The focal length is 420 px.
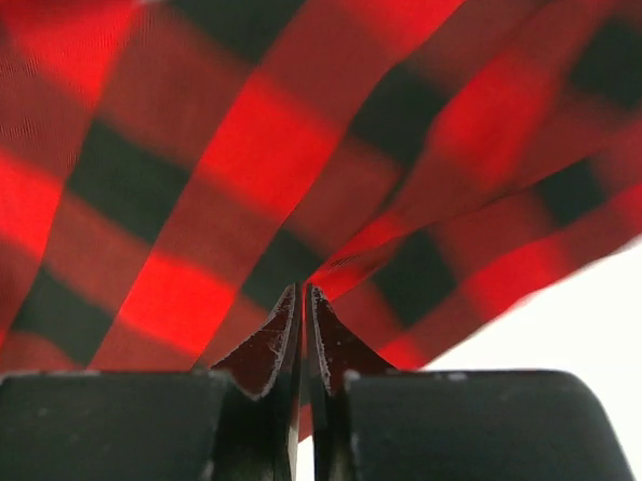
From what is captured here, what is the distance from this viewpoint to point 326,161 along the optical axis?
14.4 cm

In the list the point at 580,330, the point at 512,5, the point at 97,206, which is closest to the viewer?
the point at 512,5

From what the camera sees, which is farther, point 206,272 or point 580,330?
point 580,330

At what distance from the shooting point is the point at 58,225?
0.153 meters

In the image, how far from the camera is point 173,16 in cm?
12.3

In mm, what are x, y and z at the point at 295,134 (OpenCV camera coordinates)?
(-9, -35, 140)

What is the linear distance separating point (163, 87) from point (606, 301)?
0.213m

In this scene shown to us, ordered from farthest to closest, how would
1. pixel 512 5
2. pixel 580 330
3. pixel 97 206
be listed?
pixel 580 330 > pixel 97 206 > pixel 512 5

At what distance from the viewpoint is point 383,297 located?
16.9 cm

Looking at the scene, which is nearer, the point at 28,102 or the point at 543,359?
the point at 28,102

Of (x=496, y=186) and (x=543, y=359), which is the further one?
(x=543, y=359)

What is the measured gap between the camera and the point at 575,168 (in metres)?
0.153

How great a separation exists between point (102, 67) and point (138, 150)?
2.7 cm

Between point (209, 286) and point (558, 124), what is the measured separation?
5.43 inches

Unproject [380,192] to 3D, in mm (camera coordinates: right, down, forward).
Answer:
(21, -17, 148)

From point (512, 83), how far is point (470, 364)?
0.441 ft

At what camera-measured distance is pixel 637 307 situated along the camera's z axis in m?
0.205

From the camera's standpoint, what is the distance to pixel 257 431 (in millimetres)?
48

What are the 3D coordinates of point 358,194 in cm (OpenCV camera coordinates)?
(1.3, -1.6, 14.8)

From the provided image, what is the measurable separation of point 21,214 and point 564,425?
6.96 inches

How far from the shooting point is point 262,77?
13.2cm

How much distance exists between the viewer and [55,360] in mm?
177

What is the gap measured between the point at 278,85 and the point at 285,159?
0.024 meters
